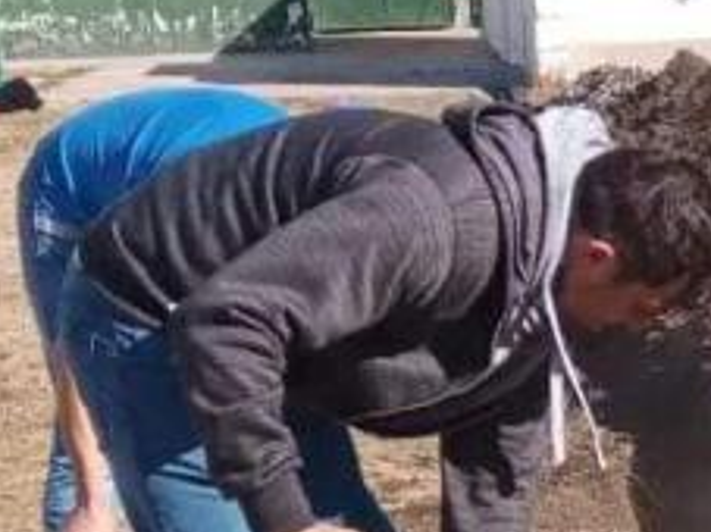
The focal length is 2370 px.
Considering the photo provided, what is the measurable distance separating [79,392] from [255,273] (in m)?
0.85

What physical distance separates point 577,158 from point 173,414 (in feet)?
2.41

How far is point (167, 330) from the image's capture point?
3412 millimetres

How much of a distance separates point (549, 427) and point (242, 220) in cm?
69

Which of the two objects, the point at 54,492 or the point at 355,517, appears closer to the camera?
the point at 355,517

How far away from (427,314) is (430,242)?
0.51 ft

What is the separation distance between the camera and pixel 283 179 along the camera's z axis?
133 inches

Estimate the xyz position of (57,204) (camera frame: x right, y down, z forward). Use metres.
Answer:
(-0.51, -0.11, 4.24)

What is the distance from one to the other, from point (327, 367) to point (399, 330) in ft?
0.43

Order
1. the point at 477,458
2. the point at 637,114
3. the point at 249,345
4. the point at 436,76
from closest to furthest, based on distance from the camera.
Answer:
the point at 249,345 < the point at 477,458 < the point at 637,114 < the point at 436,76

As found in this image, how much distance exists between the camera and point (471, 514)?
3803 mm

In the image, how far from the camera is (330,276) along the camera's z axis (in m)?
3.15

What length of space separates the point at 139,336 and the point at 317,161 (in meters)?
0.41

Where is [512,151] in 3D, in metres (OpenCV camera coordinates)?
(0.22, -0.16, 3.34)

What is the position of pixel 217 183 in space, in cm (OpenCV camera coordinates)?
(-19, -12, 344)

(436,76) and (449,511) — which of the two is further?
(436,76)

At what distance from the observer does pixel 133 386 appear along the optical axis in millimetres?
3593

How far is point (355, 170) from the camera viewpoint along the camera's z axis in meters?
3.30

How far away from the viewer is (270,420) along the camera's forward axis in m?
3.20

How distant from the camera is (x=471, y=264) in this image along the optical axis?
3272 mm

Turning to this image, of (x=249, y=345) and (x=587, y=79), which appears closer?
(x=249, y=345)

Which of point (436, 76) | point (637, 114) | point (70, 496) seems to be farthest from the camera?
point (436, 76)

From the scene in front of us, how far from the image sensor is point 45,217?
4275 mm
